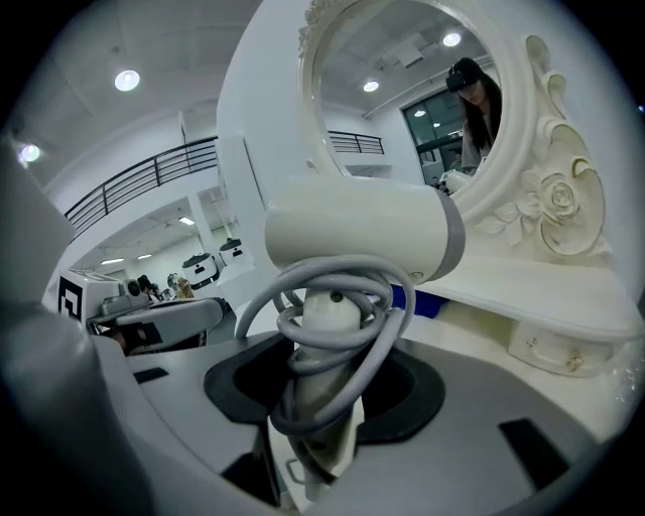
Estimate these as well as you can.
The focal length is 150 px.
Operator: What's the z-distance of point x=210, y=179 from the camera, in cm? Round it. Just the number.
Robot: 262
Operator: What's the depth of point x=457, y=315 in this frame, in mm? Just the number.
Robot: 219
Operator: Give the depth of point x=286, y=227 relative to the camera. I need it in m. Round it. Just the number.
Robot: 0.09
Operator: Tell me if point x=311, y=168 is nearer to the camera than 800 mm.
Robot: Yes
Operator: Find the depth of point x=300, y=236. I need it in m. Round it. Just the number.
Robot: 0.09
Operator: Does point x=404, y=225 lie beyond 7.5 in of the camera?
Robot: No
